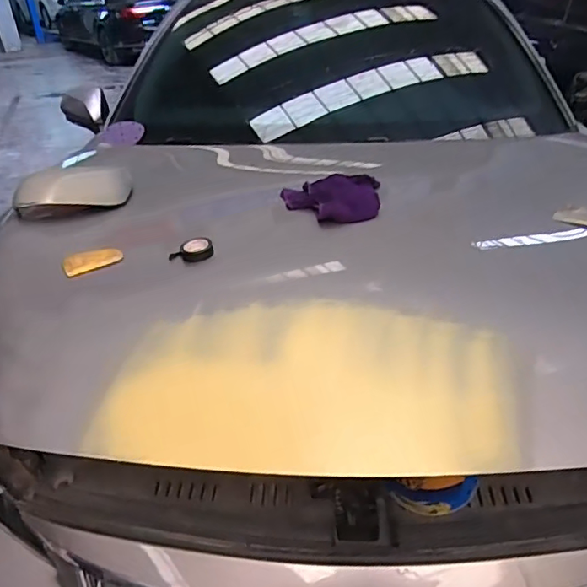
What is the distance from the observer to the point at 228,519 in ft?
2.547

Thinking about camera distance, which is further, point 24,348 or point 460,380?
point 24,348

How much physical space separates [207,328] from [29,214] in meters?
0.607

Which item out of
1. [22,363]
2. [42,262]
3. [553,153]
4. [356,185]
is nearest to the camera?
[22,363]

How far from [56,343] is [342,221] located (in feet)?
1.718

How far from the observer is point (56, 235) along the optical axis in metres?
1.031

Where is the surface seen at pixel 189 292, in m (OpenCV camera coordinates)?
(-0.163, -0.002, 0.821)

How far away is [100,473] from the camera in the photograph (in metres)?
0.853

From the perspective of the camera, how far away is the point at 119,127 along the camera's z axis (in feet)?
5.609

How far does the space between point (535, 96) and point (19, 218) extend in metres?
1.697

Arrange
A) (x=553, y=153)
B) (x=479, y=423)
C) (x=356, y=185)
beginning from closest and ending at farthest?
(x=479, y=423)
(x=356, y=185)
(x=553, y=153)

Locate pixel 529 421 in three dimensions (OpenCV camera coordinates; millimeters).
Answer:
(285, 154, 634)

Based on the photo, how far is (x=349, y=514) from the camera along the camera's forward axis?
828mm

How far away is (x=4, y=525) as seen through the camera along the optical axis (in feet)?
2.872

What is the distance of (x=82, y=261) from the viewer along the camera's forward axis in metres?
0.928

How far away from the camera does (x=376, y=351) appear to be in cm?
71.3

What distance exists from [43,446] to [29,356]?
13.8cm

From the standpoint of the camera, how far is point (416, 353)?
0.691 meters

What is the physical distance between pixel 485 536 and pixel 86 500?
593 millimetres

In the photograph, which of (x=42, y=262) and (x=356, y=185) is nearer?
(x=42, y=262)

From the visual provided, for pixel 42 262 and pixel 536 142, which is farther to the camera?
pixel 536 142

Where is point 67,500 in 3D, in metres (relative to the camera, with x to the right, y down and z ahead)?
(-0.352, 0.322, 0.817)

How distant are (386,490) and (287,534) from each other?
16.6 cm
